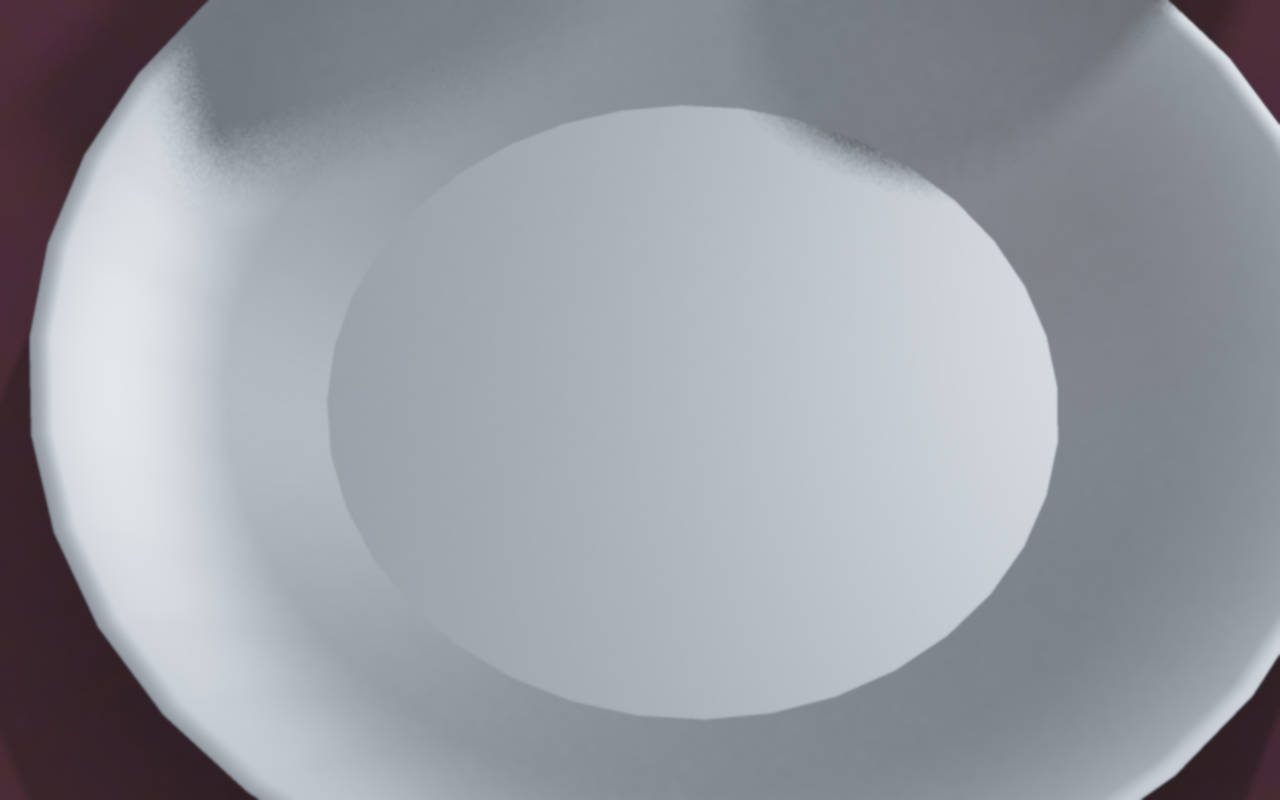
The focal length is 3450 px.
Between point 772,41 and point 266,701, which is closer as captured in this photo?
point 266,701

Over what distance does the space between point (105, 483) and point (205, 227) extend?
48 mm

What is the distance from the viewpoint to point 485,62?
1.707ft

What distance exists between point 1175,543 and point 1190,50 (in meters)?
0.08

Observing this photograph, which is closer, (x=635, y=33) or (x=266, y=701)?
(x=266, y=701)

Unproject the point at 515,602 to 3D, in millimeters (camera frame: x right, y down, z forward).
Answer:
(-17, 28, 475)

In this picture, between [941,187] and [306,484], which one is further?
[941,187]

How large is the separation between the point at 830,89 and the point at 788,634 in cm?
9.3

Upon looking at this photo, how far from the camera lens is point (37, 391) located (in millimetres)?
473

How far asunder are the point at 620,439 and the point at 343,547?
43mm

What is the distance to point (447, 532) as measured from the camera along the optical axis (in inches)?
18.96

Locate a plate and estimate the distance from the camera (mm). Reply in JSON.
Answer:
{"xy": [676, 396], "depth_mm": 494}

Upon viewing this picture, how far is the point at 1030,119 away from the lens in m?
0.51

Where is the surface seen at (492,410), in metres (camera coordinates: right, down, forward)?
(-0.021, 0.002, 0.493)

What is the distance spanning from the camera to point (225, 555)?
0.47m

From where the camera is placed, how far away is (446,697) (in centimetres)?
46.3

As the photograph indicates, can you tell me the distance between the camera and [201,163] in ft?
1.65

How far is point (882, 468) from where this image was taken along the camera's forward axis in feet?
1.60
